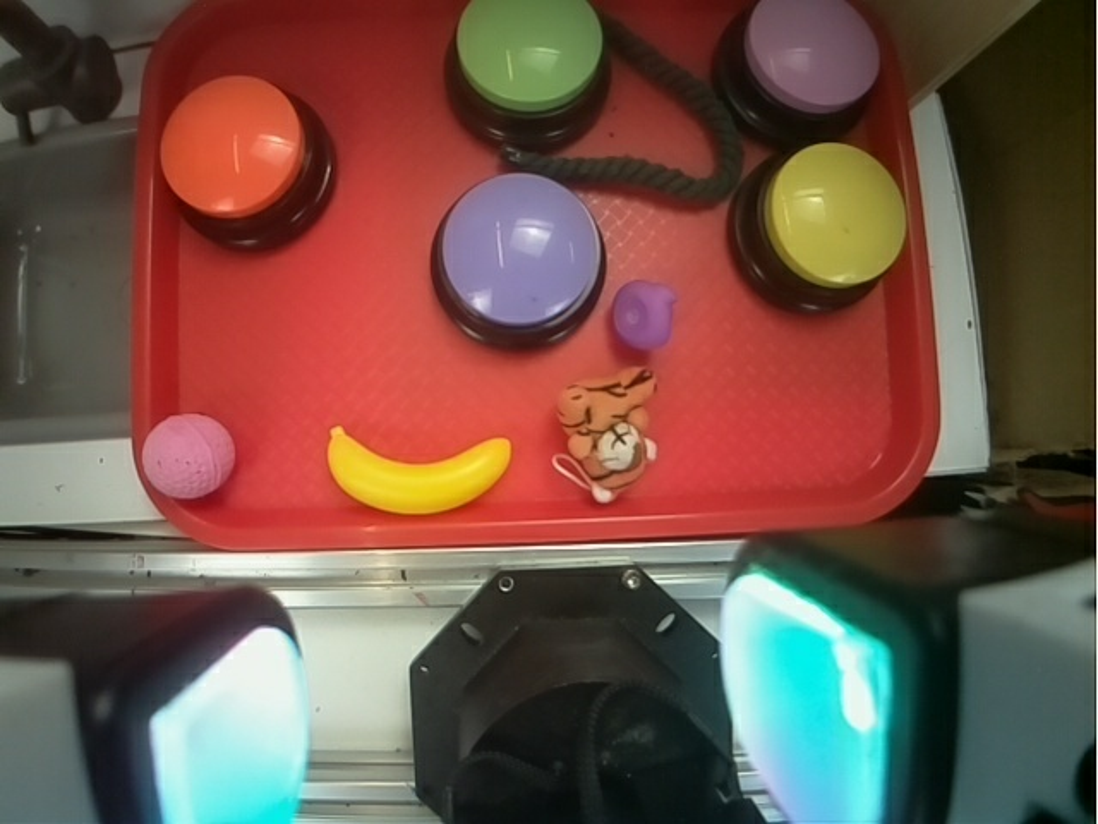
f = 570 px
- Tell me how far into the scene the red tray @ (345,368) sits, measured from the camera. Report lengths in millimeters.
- approximately 299 mm
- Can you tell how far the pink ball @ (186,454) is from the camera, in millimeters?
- approximately 266 mm
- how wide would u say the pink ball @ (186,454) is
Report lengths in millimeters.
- approximately 43 mm
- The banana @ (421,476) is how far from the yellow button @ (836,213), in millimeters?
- approximately 245 mm
